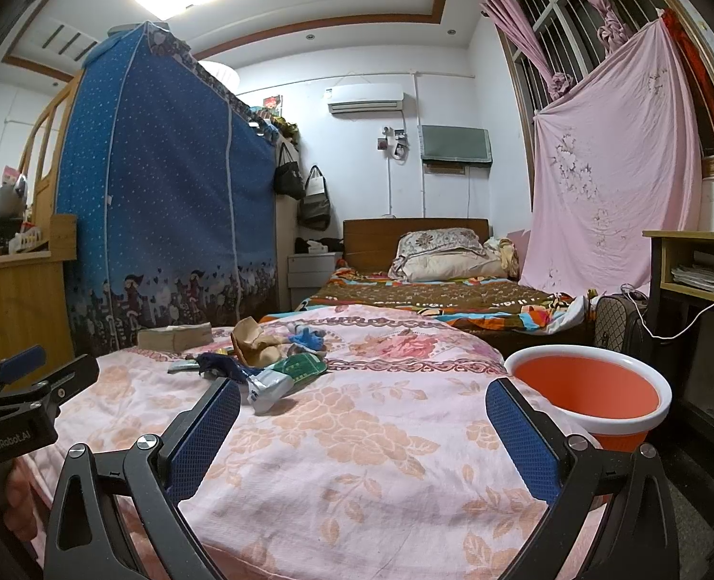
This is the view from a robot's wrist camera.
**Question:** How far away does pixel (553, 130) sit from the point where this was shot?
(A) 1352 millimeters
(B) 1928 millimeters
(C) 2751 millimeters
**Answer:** A

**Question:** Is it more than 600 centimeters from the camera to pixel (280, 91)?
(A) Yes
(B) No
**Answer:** B

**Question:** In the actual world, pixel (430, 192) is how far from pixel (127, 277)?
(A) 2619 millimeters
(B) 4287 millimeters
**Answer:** A

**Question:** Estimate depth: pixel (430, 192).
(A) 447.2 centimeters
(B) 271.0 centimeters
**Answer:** B

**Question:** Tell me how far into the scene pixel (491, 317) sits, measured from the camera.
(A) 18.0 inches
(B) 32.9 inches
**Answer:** B

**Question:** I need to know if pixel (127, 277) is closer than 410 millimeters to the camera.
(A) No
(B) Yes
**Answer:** A

